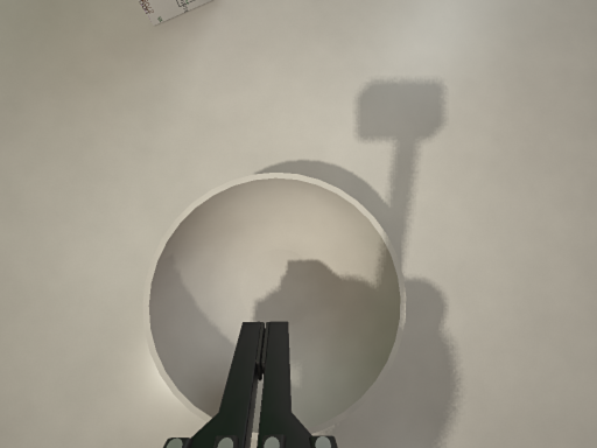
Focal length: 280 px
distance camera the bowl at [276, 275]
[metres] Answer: 0.185 metres
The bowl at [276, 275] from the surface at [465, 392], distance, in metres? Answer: 0.151 metres
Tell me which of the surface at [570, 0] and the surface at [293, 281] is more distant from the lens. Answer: the surface at [570, 0]
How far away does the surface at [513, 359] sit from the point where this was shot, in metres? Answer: 0.192 metres
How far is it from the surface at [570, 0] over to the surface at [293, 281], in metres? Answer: 0.304 metres
